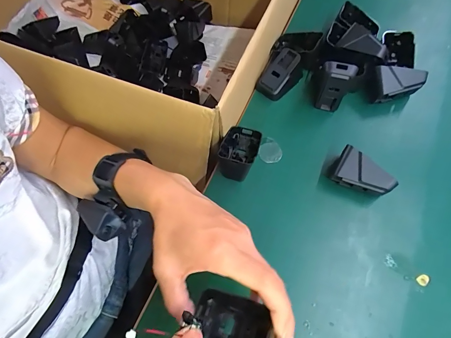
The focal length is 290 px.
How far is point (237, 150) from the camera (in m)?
0.353
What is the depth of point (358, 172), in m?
0.326
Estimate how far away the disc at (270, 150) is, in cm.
38.3
